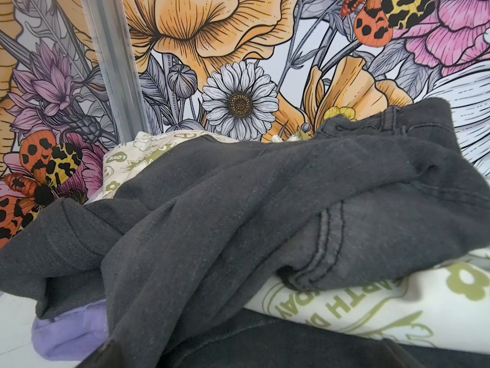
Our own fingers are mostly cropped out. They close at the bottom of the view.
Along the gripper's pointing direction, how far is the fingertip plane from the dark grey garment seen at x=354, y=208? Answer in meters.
0.035 m
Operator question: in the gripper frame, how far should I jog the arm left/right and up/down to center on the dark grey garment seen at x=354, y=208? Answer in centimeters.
4.6 cm right, 3.9 cm up
